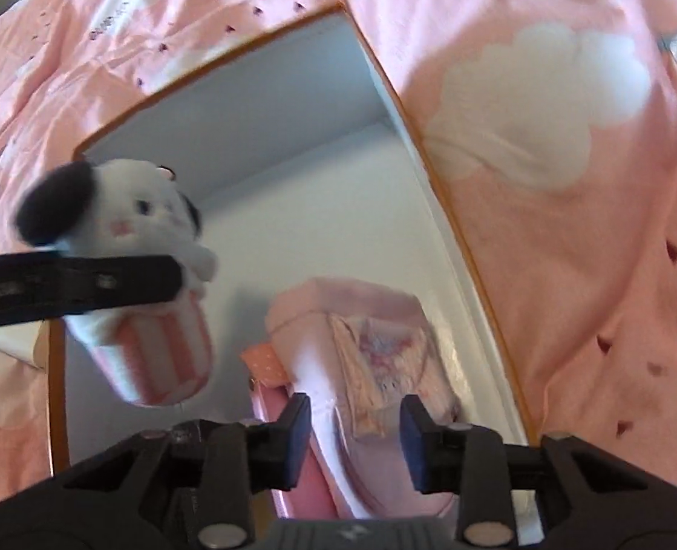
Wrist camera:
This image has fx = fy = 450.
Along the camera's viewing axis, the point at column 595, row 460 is 7 cm out.
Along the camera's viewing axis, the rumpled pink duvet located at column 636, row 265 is 22 cm out.
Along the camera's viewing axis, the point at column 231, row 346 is 31 cm out.
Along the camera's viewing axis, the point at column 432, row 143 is 28 cm out.
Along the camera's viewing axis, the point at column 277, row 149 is 35 cm out.
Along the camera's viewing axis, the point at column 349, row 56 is 28 cm out.
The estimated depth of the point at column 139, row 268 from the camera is 16 cm.
